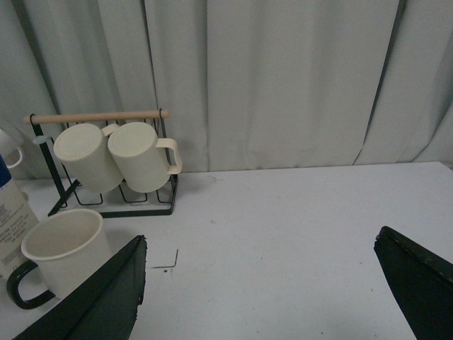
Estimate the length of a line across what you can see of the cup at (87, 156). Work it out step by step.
Actual size ≈ 11.5 cm
Edges: (84, 123), (91, 191)
Size in pixels = √((91 − 84)² + (191 − 123)²) = 68 px
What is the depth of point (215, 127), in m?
0.57
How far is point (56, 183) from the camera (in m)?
0.53
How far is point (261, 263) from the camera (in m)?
0.42
